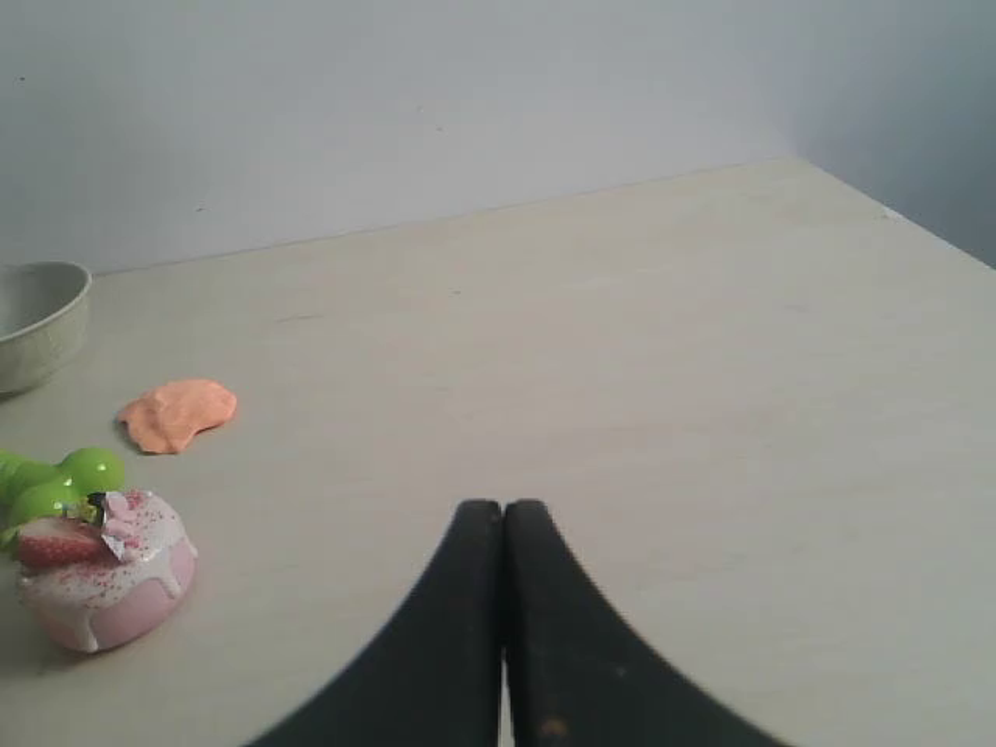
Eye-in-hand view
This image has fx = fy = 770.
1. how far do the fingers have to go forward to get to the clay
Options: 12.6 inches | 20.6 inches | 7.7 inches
12.6 inches
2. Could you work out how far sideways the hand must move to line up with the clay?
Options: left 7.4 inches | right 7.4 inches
left 7.4 inches
